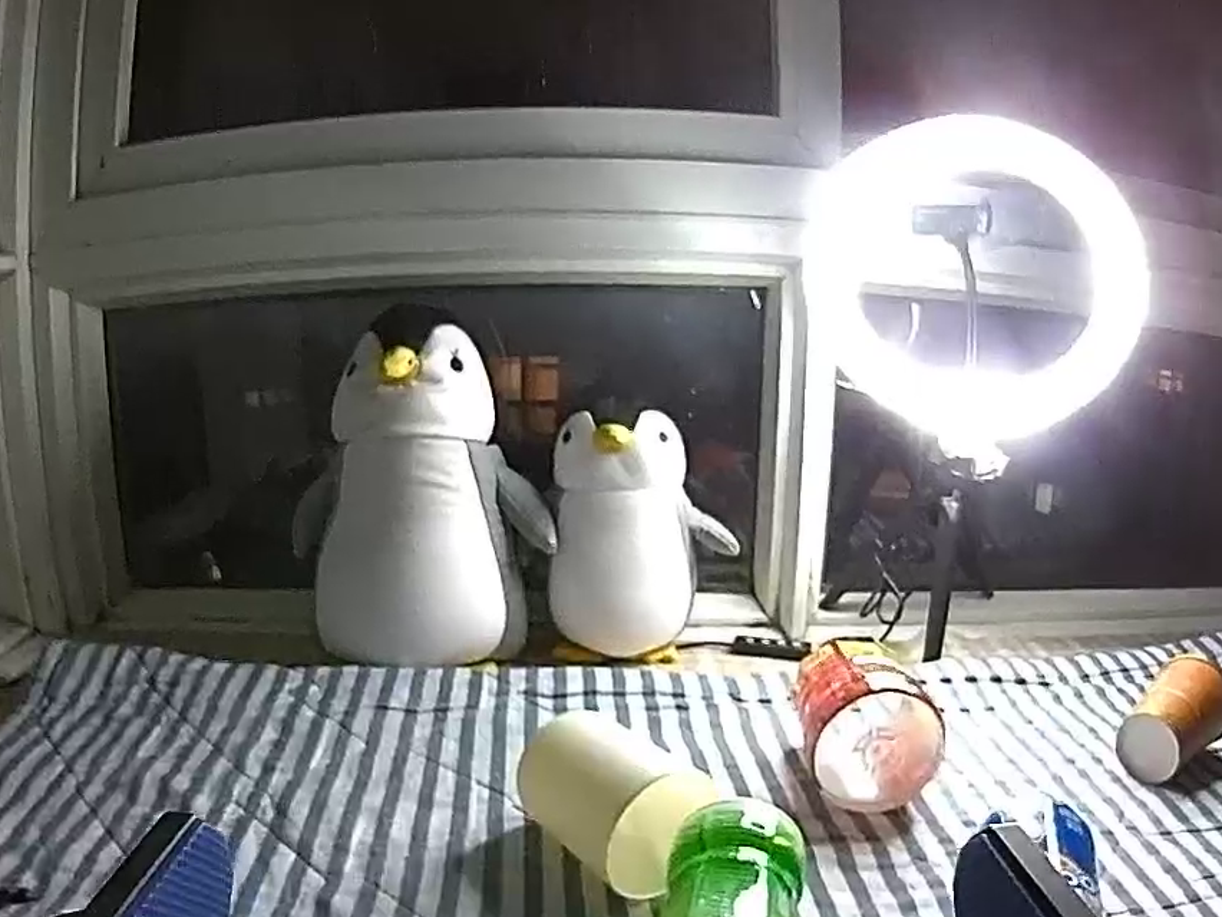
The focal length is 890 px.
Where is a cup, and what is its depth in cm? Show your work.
Location: (601, 789)
Edge pixels: (574, 853), (644, 738)
Size in the image = √((644 − 574)² + (853 − 738)²) = 135 px
True size ≈ 7.0 cm
Depth = focal length × true size ÷ size in the image = 890 × 7.0 ÷ 135 = 46.1 cm
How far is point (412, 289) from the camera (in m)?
0.765
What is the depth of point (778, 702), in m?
0.656
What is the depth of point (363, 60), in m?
0.676
